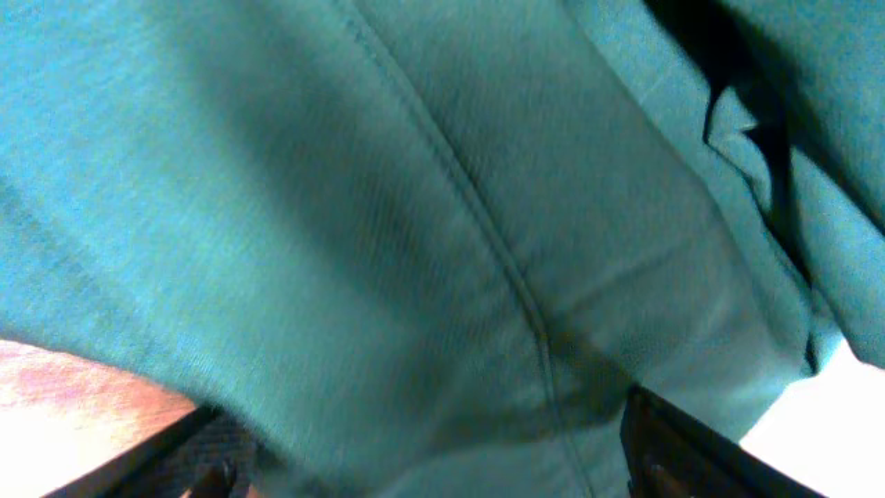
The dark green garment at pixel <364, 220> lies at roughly 0.08 m from the camera.
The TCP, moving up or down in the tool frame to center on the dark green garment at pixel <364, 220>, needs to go 0.04 m up.
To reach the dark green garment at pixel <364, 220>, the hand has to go left.
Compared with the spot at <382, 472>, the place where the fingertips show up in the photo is higher.
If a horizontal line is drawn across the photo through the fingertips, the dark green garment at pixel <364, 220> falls above it.
